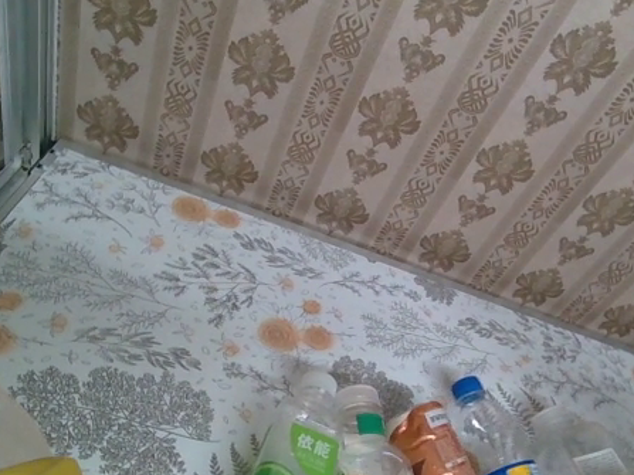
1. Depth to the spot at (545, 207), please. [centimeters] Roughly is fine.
about 63 centimeters
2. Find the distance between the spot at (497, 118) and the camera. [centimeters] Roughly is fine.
about 57 centimeters
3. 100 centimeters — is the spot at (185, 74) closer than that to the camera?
yes
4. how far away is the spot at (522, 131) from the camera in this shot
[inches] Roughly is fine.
about 23 inches
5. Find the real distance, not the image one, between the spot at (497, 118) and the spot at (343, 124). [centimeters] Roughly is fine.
about 16 centimeters
